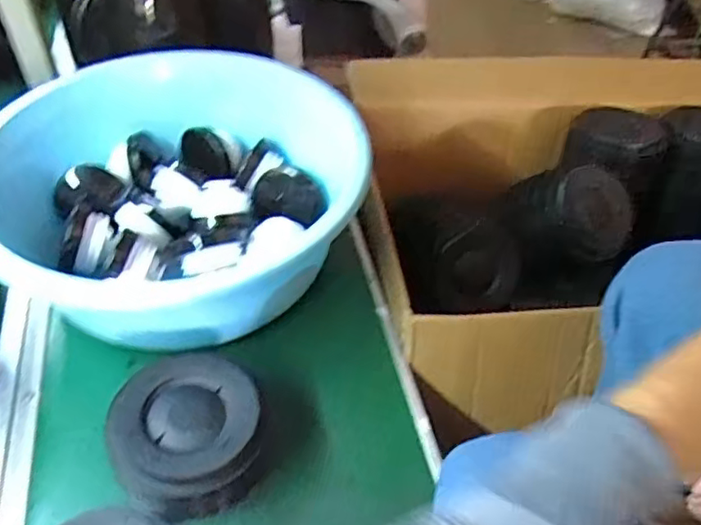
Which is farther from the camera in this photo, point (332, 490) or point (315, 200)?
point (315, 200)

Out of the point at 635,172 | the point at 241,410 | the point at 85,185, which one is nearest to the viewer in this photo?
the point at 241,410

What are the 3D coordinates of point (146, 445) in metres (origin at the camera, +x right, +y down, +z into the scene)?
(-0.150, 0.135, 0.460)

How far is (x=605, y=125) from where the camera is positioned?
2.854 feet

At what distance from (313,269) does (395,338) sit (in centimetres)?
11.1

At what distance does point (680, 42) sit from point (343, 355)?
6.910 feet

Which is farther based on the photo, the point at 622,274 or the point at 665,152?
the point at 665,152

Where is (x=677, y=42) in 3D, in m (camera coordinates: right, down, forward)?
(1.118, -0.752, 2.238)

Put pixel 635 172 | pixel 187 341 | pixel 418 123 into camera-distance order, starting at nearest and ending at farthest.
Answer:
pixel 187 341, pixel 635 172, pixel 418 123

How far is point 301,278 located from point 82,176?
1.123 ft

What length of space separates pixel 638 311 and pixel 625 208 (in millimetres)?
353

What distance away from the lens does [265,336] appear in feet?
2.03

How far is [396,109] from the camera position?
37.12 inches

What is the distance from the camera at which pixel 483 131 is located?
0.97 meters

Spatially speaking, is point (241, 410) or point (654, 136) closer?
point (241, 410)

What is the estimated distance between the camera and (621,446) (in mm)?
243

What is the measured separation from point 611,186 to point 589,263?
0.11 meters

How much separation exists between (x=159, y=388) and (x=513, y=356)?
13.02 inches

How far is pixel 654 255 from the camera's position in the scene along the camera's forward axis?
0.53m

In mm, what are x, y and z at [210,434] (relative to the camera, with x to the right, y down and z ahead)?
(-107, 132, 478)

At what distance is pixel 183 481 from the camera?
0.45 m

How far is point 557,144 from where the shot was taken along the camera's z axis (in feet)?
3.26

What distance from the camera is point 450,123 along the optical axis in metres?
0.95
